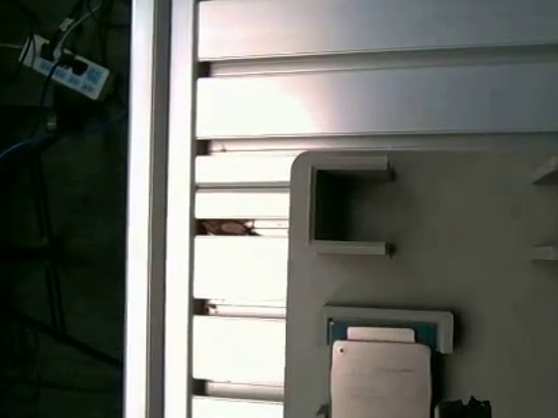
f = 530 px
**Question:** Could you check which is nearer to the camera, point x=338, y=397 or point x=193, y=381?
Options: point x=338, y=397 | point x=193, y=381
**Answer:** point x=338, y=397

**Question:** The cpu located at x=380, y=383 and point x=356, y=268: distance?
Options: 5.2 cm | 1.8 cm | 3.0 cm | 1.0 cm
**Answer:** 5.2 cm

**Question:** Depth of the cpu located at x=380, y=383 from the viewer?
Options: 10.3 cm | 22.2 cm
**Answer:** 22.2 cm

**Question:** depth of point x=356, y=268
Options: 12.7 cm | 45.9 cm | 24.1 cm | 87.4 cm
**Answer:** 24.1 cm

